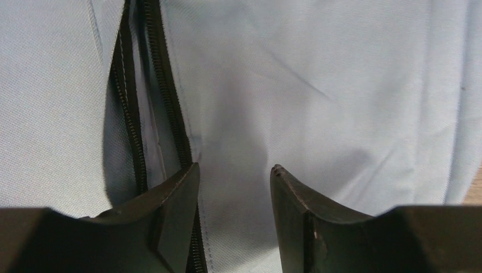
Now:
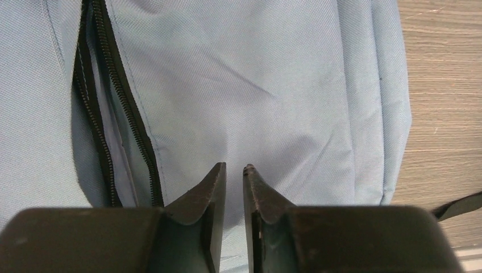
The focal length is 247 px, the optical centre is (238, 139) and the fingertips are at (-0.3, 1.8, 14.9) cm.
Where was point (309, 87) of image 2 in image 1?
[375, 93]
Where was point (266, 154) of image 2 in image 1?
[314, 164]
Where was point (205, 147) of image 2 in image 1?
[246, 152]
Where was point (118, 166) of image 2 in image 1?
[153, 168]
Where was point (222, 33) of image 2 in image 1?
[283, 22]
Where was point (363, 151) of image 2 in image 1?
[425, 170]
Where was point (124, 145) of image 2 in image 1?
[160, 144]
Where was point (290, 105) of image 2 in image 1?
[349, 112]
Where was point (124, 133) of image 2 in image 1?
[162, 131]
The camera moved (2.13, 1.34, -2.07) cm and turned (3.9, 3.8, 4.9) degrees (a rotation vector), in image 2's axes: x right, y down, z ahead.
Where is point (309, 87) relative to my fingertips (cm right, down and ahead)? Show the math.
In image 1: (375, 93)
Lens distortion: small
Without the rotation = (375, 93) rotated by (-3.9, -3.8, -4.9) degrees = (349, 101)
Parallax in x = 349 - 309 = 40 px
Pixels from centre = 349 - 238 = 111 px
Depth = (focal length × move right - pixels from centre × move ahead) / parallax = (247 × 2.13 - 111 × (-2.07)) / 40 = (526.11 - (-229.77)) / 40 = 755.88 / 40 = 18.9 cm
Right of the camera = (x - centre x) × depth / focal length = (309 - 238) × 18.9 / 247 = 5.4 cm
Down from the camera = (y - centre y) × depth / focal length = (87 - 139) × 18.9 / 247 = -4.0 cm
Offset = (right, down, depth) - fingertips = (5.4, -4.0, 18.9) - (-0.3, 1.8, 14.9) = (5.7, -5.8, 4.0) cm
If I closed now, would that point be between the fingertips? no
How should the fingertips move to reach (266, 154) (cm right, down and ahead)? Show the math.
In image 1: (314, 164)
Lens distortion: small
Without the rotation = (314, 164) rotated by (-3.9, -3.8, -4.9) degrees = (300, 175)
Parallax in x = 300 - 266 = 34 px
Pixels from centre = 300 - 238 = 62 px
Depth = (focal length × move right - pixels from centre × move ahead) / parallax = (247 × 2.13 - 62 × (-2.07)) / 34 = (526.11 - (-128.34)) / 34 = 654.45 / 34 = 19.2 cm
Right of the camera = (x - centre x) × depth / focal length = (266 - 238) × 19.2 / 247 = 2.2 cm
Down from the camera = (y - centre y) × depth / focal length = (154 - 139) × 19.2 / 247 = 1.2 cm
Offset = (right, down, depth) - fingertips = (2.2, 1.2, 19.2) - (-0.3, 1.8, 14.9) = (2.5, -0.6, 4.3) cm
If I closed now, would that point be between the fingertips? no
